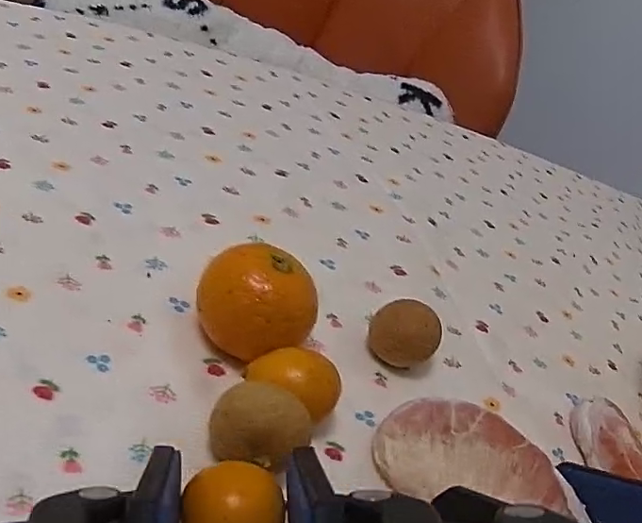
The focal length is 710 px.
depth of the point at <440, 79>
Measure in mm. The depth is 775mm.
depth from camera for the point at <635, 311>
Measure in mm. It's 419mm away.
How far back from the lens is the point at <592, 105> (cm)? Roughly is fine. The camera is 143cm from the point at <592, 105>.
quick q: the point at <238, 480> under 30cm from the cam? yes
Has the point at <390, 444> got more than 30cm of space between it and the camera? no
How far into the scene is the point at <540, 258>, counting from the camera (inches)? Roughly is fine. Approximately 16in.
